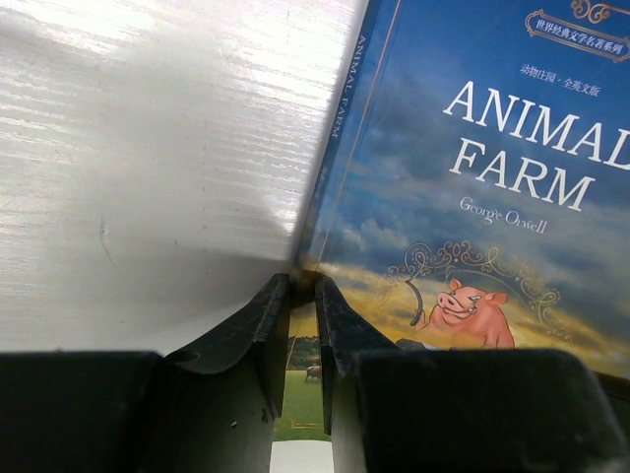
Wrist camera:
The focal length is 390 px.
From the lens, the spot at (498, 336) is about 16.1 centimetres away.
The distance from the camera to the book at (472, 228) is 14.7 centimetres.
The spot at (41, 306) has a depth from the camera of 11.2 centimetres.
